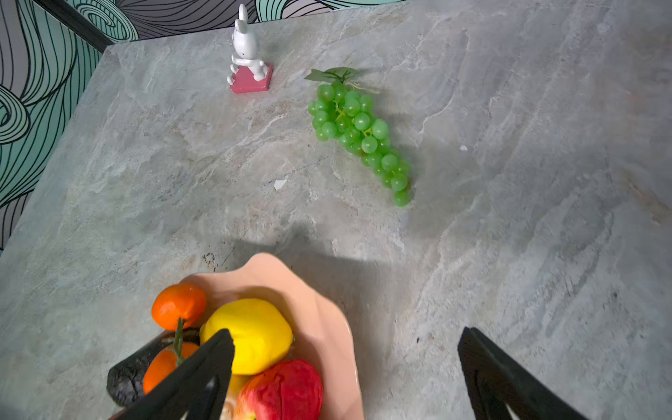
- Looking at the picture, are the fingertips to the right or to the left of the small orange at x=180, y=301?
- right
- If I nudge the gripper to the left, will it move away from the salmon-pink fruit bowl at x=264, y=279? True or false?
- false
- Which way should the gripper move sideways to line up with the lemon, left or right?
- left
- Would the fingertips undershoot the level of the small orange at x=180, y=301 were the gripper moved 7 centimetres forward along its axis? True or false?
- true
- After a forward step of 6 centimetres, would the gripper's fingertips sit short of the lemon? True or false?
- true
